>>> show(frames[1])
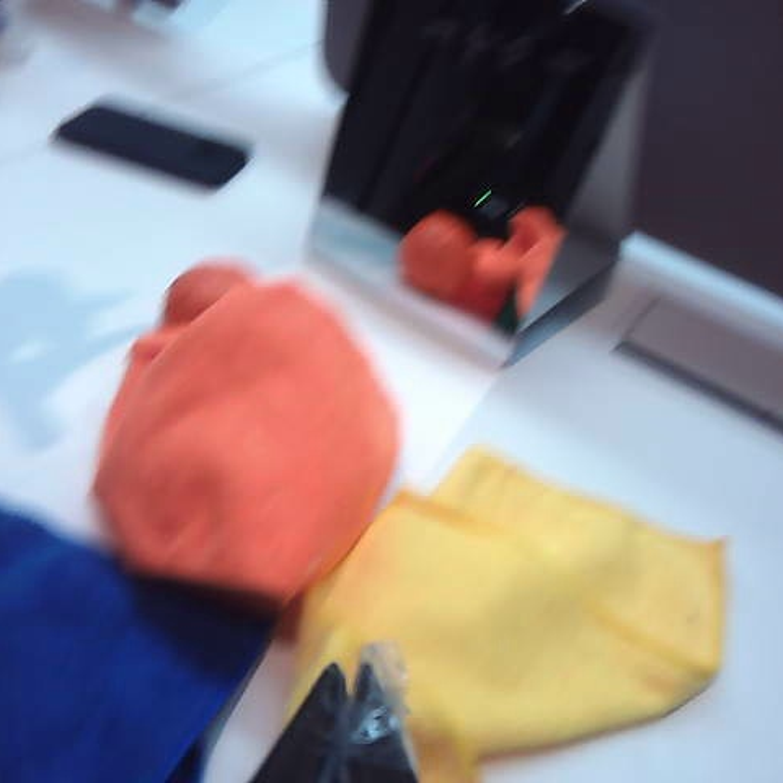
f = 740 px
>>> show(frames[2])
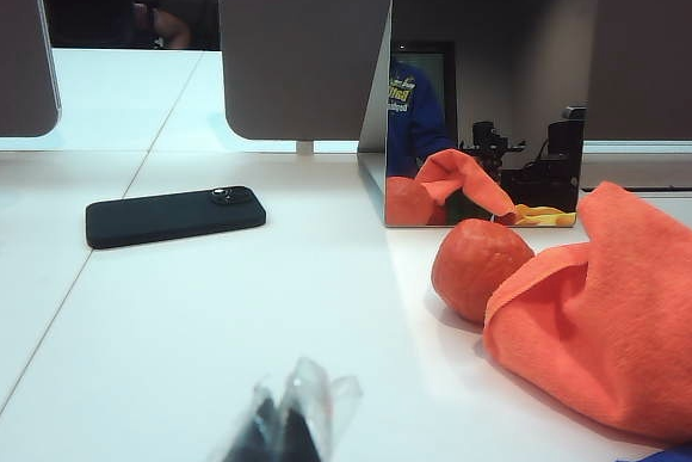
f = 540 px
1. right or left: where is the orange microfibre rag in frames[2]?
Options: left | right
right
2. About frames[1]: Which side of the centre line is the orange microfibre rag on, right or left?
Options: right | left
left
